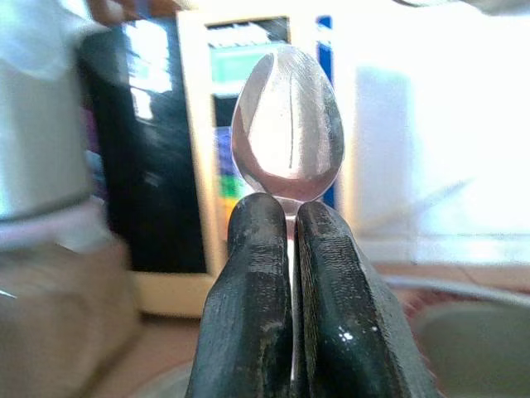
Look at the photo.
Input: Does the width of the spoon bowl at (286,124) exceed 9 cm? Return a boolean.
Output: False
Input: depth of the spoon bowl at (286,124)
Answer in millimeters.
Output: 111 mm
